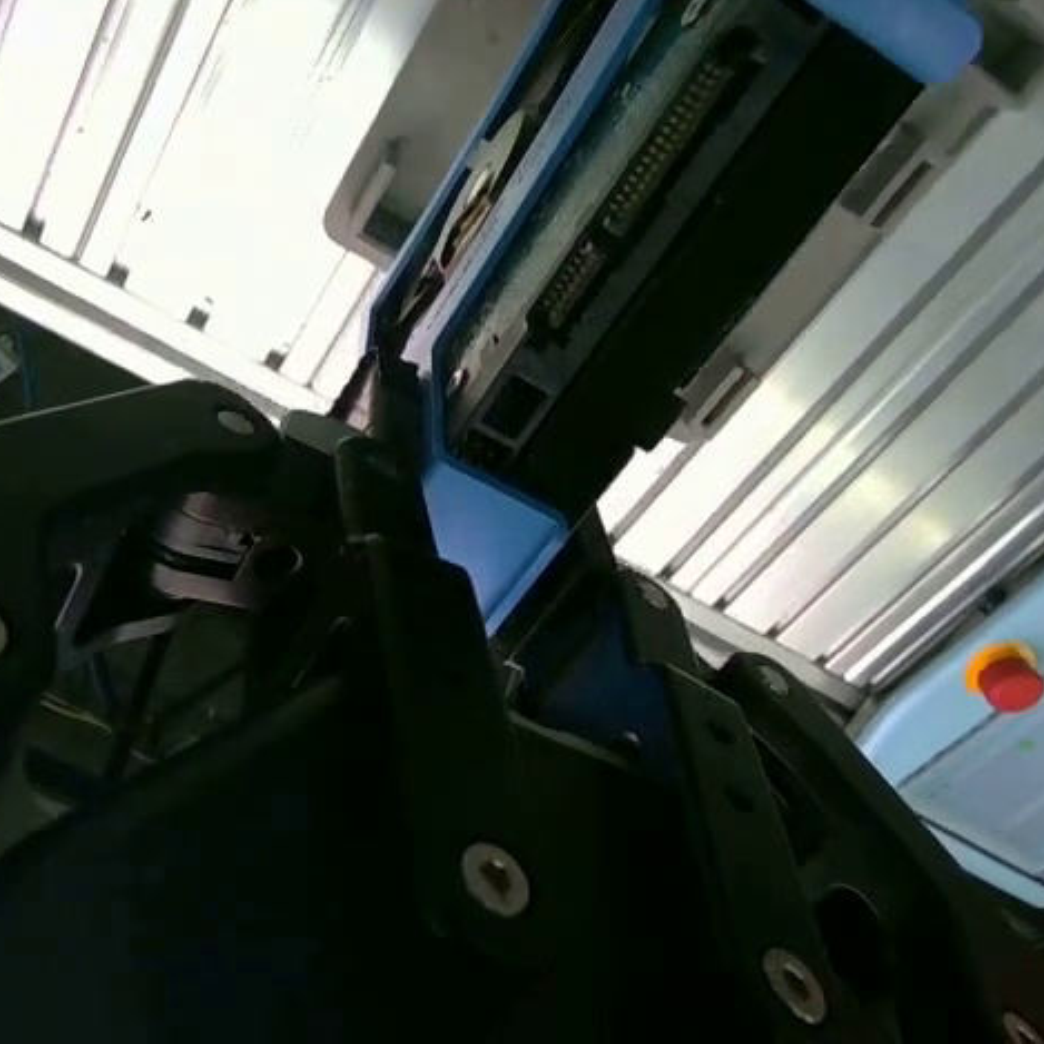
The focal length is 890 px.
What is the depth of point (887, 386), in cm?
42.1
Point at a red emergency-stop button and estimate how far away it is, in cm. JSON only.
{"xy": [1009, 680], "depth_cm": 45.6}
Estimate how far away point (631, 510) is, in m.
0.460
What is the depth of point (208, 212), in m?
0.381
